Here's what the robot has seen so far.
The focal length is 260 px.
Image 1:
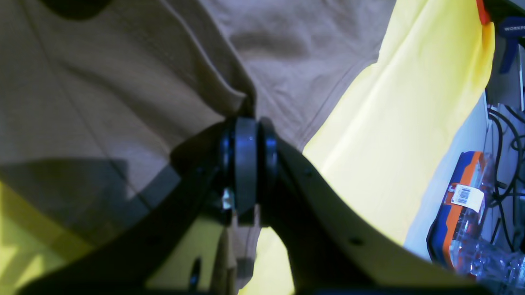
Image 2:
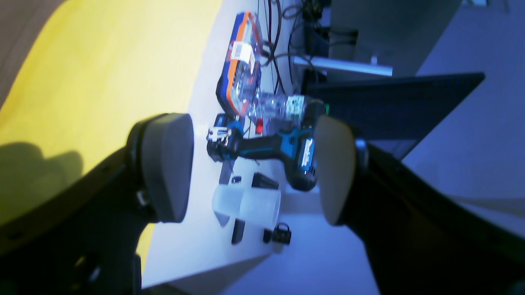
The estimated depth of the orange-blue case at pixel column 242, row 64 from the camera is 0.52 meters.
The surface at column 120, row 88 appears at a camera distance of 0.27 meters.
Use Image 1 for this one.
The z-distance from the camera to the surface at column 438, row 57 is 0.35 meters.
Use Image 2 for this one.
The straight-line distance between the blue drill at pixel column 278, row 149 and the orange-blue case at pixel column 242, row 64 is 0.19 meters.
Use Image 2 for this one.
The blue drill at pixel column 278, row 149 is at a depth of 0.52 meters.
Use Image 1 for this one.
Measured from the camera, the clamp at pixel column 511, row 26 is 0.44 meters away.
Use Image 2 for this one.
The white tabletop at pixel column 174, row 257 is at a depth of 0.46 meters.
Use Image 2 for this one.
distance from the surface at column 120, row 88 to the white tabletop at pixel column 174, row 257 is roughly 0.33 meters
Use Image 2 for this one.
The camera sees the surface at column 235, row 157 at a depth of 0.54 meters.
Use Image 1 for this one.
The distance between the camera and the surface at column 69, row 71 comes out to 0.11 meters.
